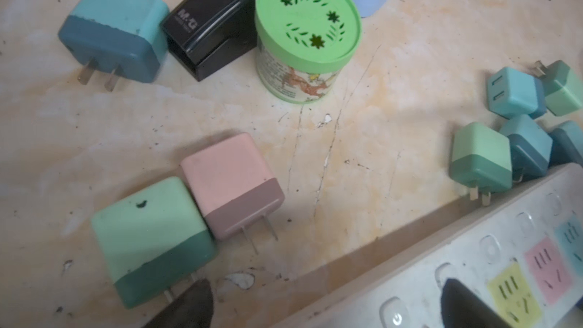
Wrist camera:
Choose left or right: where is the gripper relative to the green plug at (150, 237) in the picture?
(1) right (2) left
(1)
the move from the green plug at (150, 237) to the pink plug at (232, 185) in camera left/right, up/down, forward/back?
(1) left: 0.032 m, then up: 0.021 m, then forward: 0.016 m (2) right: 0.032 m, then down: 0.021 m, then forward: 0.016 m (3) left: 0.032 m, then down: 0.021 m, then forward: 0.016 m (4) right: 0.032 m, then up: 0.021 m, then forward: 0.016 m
(4)
